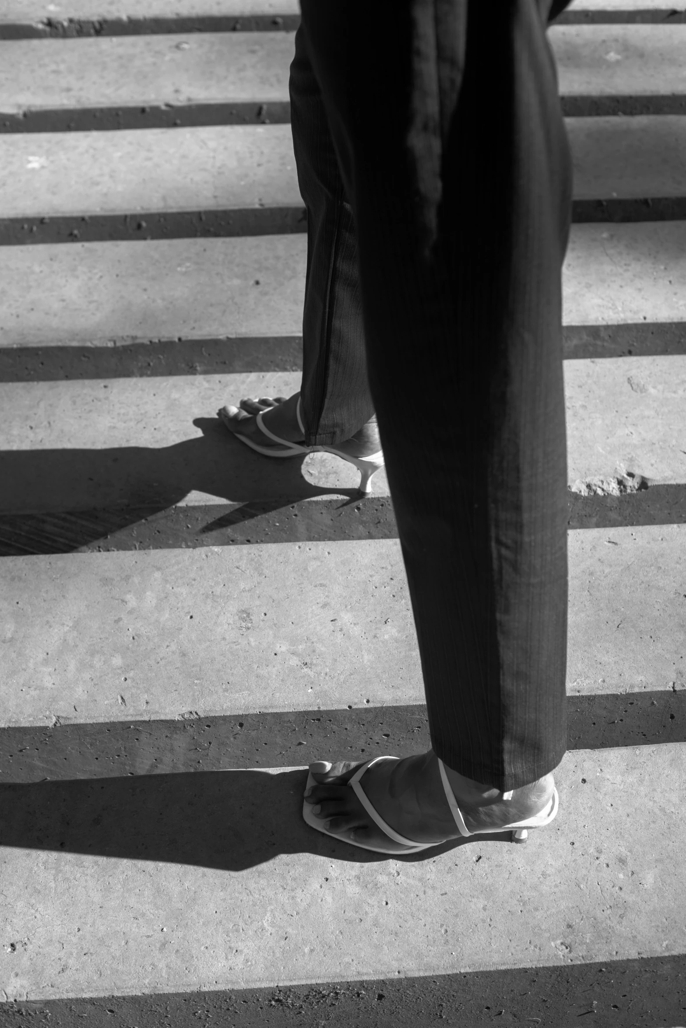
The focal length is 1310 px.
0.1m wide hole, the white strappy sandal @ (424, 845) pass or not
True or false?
true
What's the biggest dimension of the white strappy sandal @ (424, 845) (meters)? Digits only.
0.24
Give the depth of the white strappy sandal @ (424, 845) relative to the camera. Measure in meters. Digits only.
1.24
